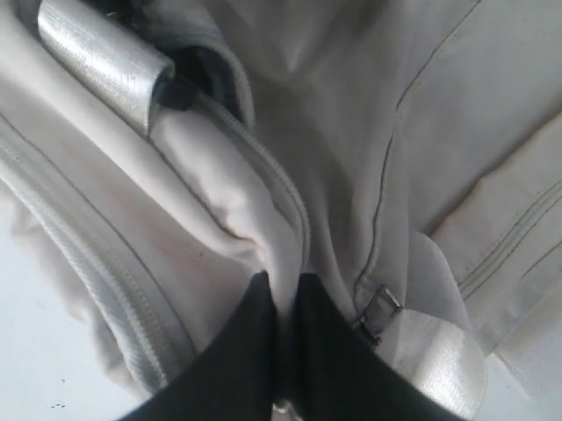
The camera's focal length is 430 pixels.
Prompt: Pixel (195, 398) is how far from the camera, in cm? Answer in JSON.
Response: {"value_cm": 6.4}

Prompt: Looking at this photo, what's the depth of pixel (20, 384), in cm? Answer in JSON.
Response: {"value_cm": 30.6}

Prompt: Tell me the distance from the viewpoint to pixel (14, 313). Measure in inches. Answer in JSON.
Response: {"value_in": 12.4}

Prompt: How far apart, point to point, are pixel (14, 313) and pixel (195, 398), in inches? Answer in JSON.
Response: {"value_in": 12.3}

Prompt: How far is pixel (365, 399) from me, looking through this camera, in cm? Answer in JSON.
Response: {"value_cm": 6.4}

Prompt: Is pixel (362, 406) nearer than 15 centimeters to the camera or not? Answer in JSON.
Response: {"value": true}

